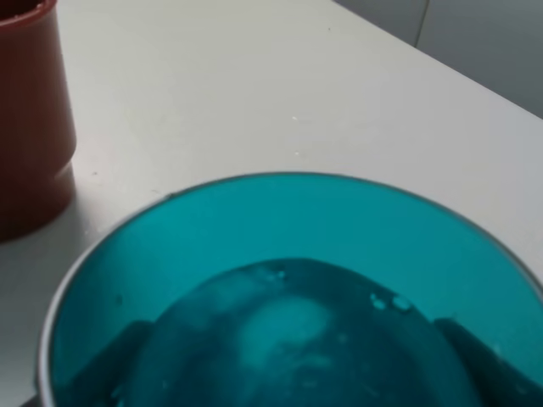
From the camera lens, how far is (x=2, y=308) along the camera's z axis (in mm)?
183

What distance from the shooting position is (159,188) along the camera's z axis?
23.9 centimetres

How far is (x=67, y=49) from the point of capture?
345 millimetres
